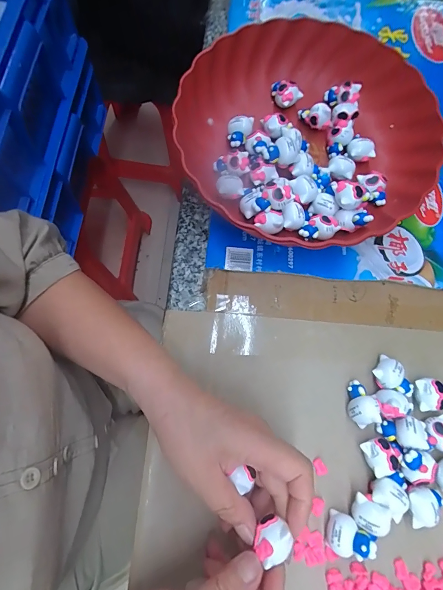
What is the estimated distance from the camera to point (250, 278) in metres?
0.309

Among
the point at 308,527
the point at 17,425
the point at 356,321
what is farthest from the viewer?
the point at 356,321

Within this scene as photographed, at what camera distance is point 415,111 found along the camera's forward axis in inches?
12.40

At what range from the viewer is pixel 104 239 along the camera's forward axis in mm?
1049

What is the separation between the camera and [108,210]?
106.3cm

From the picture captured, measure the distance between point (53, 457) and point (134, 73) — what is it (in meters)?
0.831

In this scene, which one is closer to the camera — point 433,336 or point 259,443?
point 259,443

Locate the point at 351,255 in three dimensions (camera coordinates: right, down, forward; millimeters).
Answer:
(126, -39, 316)

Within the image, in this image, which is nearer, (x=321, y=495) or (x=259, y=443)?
(x=259, y=443)

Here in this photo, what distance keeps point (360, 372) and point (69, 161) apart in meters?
0.515

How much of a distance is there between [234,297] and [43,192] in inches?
13.73

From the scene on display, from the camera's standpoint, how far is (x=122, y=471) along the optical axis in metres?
0.400

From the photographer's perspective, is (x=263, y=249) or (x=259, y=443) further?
(x=263, y=249)

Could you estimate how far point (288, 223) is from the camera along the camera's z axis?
29.5 cm

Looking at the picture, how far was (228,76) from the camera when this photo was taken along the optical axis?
33.6cm

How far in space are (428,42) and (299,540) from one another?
1.839 ft

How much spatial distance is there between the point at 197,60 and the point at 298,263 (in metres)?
0.222

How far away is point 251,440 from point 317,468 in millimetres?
90

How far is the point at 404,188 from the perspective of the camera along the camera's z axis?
30.6 centimetres

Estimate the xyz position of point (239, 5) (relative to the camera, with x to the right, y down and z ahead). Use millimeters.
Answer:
(23, -379, 404)

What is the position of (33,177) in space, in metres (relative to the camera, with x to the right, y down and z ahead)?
(-0.261, -0.164, 0.433)

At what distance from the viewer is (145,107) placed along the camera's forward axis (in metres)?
1.118

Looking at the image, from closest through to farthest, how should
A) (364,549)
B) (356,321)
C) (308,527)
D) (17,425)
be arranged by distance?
(17,425)
(364,549)
(308,527)
(356,321)
